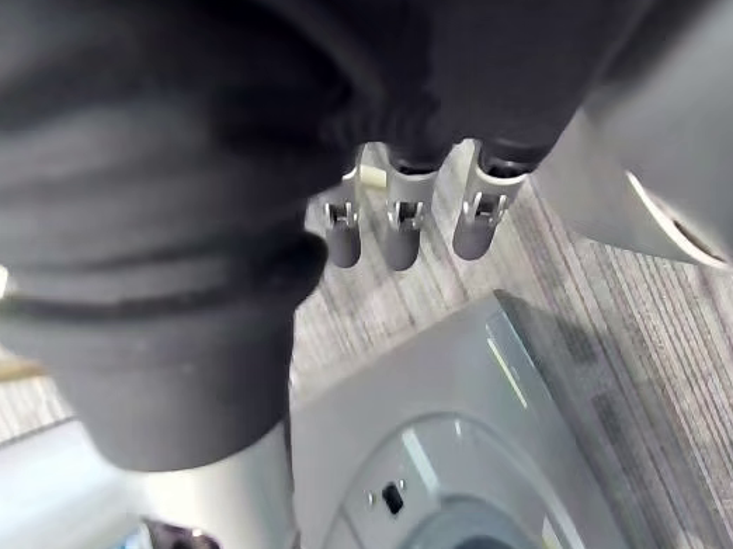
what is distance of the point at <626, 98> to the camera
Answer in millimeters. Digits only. 140
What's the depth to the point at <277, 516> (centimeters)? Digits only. 6.7
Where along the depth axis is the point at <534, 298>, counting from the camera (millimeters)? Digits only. 611
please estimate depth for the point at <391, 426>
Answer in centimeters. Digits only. 37.2
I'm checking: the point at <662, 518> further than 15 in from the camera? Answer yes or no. yes
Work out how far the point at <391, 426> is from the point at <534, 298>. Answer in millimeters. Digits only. 343
